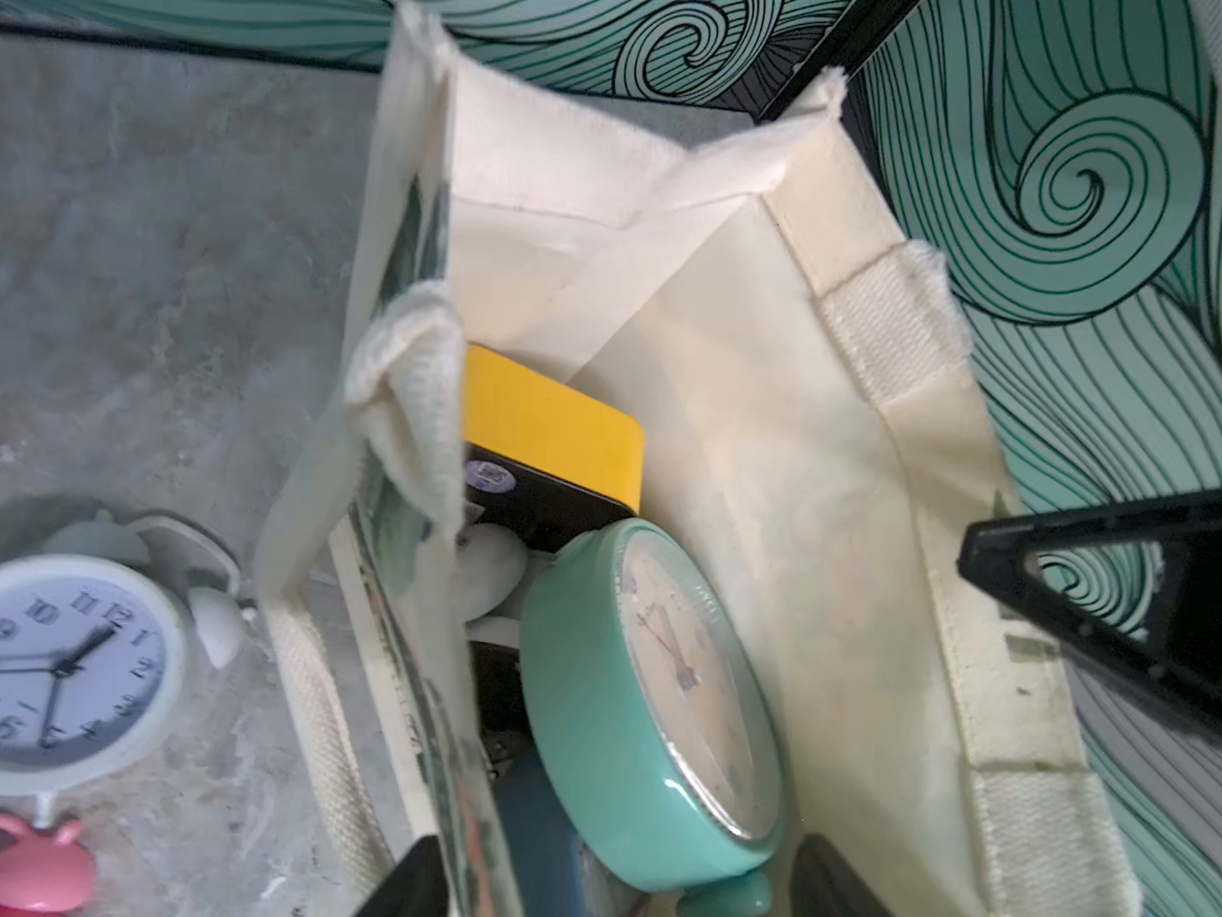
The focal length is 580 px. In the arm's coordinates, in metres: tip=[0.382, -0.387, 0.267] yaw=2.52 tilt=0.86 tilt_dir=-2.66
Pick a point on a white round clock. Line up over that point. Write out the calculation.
White round clock: at (38, 671)
Going straight down, the gripper lands at: (405, 747)
Offset right in the picture ≈ -0.148 m
Offset up in the picture ≈ 0.034 m
Picture right, in the arm's axes = (cos(yaw), sin(yaw)) = (cos(2.52), sin(2.52)) = (-0.813, 0.582)
Picture up, in the arm's axes = (-sin(yaw), cos(yaw)) = (-0.582, -0.813)
Move = offset right · picture right + offset up · picture up = -0.148 · (-0.813, 0.582) + 0.034 · (-0.582, -0.813) = (0.101, -0.114) m
Goal = tip + move = (0.382, -0.387) + (0.101, -0.114) = (0.483, -0.501) m
Distance to move = √(0.101² + (-0.114)²) = 0.152 m
Lined up to begin with (within 0.02 m)? 0.152 ≥ 0.02, so no
